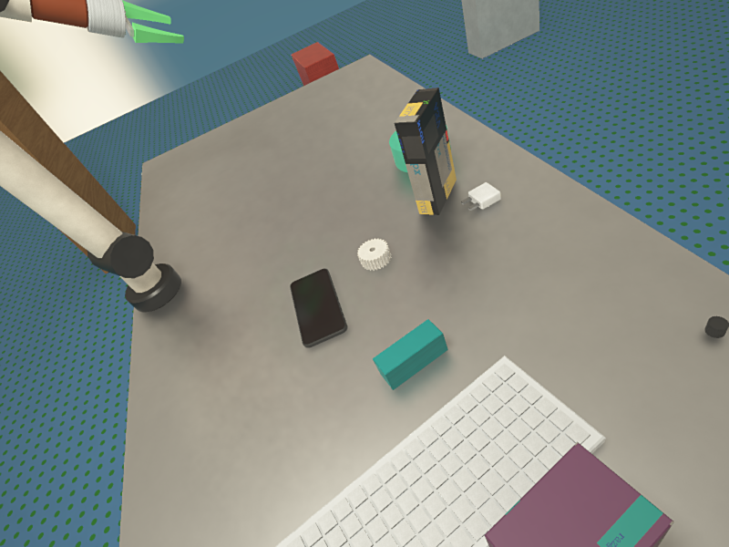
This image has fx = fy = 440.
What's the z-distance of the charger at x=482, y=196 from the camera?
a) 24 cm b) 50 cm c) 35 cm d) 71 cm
d) 71 cm

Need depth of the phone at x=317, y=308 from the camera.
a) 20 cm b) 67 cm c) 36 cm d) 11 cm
b) 67 cm

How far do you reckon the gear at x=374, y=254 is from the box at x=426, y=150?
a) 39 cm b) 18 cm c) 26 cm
b) 18 cm

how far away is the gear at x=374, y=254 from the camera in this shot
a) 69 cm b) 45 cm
a) 69 cm

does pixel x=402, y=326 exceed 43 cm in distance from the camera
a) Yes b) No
a) Yes

